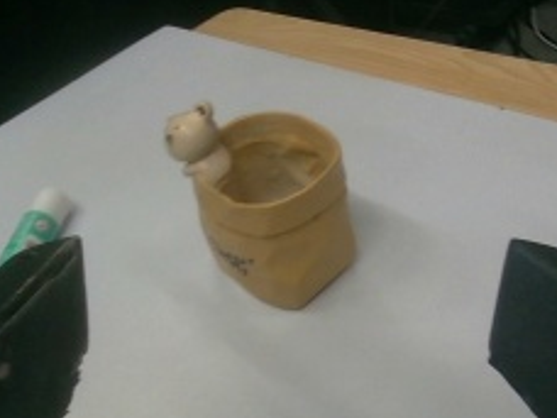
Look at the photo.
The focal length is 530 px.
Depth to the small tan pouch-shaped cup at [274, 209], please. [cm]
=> 23 cm
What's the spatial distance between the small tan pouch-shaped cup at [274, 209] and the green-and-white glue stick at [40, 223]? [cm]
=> 20 cm
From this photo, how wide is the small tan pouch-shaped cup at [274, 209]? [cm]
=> 7 cm
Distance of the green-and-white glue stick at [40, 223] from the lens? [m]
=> 0.36 m
